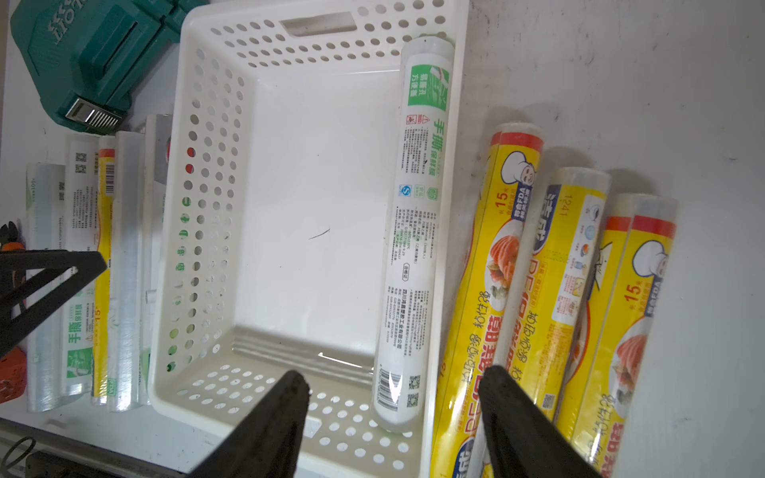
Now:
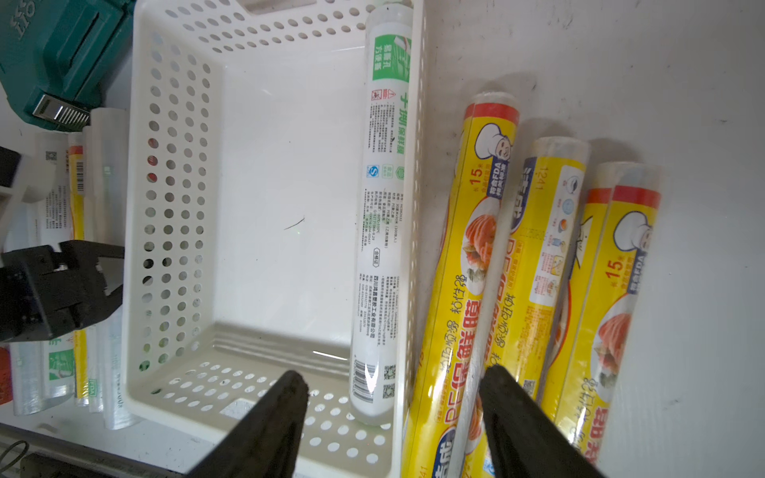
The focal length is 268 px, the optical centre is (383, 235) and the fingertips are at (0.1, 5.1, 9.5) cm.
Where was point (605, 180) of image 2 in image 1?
[625, 209]
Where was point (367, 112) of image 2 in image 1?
[401, 135]
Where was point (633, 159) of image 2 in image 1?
[651, 191]
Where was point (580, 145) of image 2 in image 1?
[602, 176]
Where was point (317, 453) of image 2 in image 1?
[345, 458]
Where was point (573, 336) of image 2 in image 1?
[592, 354]
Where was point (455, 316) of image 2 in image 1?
[477, 330]
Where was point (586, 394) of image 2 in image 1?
[604, 410]
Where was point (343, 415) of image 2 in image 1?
[366, 422]
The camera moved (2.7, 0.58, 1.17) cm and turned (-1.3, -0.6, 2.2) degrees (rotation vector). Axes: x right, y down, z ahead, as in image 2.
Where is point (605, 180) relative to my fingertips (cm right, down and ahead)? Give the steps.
In image 1: (625, 209)
Lens distortion: small
With the camera's turn undone = (625, 209) rotated by (1.3, 0.6, -2.2) degrees = (630, 193)
Shift in x = 630 - 605 = 25 px
Pixels from centre = 630 - 383 = 247 px
Depth = (focal length · move right - pixels from centre · move ahead) / shift = (268 · 2.7 - 247 · 1.17) / 25 = (723.6 - 288.99) / 25 = 434.61 / 25 = 17.4 cm
Right of the camera ≈ 14.5 cm
Down from the camera ≈ -3.3 cm
From the fingertips = (right, down, depth) - fingertips = (14.5, -3.3, 17.4) - (0.1, 5.1, 9.5) = (14.4, -8.4, 7.9) cm
Would closing now pinch that exact spot? no
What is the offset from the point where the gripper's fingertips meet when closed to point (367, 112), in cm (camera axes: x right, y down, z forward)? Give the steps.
In image 1: (401, 135)
Lens distortion: small
With the camera's turn undone = (401, 135) rotated by (1.3, 0.6, -2.2) degrees = (400, 127)
Shift in x = 400 - 367 = 33 px
Pixels from centre = 400 - 383 = 17 px
Depth = (focal length · move right - pixels from centre · move ahead) / shift = (268 · 2.7 - 17 · 1.17) / 33 = (723.6 - 19.89) / 33 = 703.71 / 33 = 21.3 cm
Right of the camera ≈ -1.3 cm
Down from the camera ≈ -9.1 cm
From the fingertips = (right, down, depth) - fingertips = (-1.3, -9.1, 21.3) - (0.1, 5.1, 9.5) = (-1.4, -14.2, 11.8) cm
Would closing now pinch that exact spot? no
